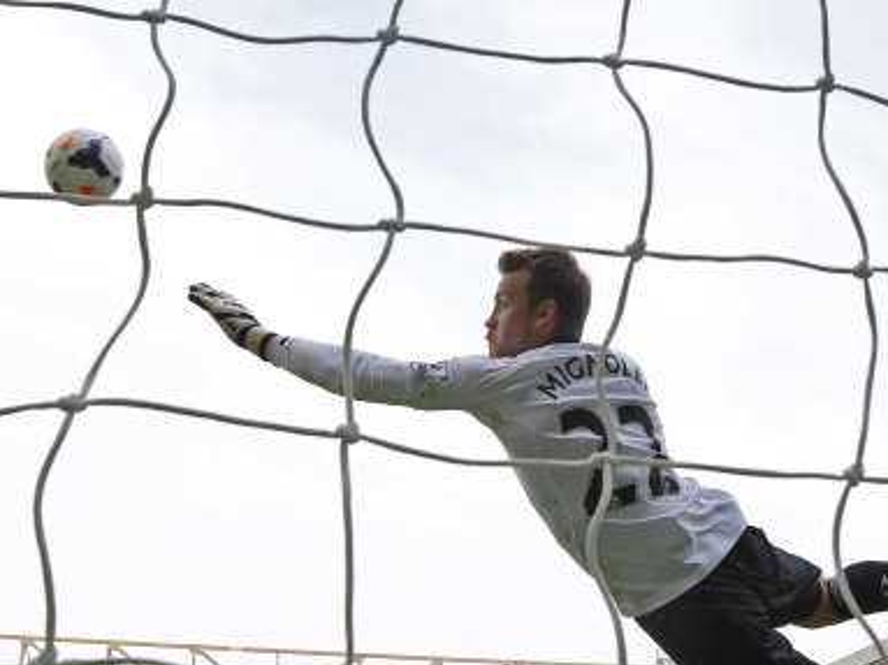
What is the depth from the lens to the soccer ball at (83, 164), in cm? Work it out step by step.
Opposite edges: (43, 164), (124, 164)
True span across the line of sight ≈ 22.7 cm
Span in pixels = 124 - 43 = 81 px
Focal length ≈ 1330 px
Depth = focal length * true span / span in pixels = 1330 * 22.7 / 81 = 372.7 cm
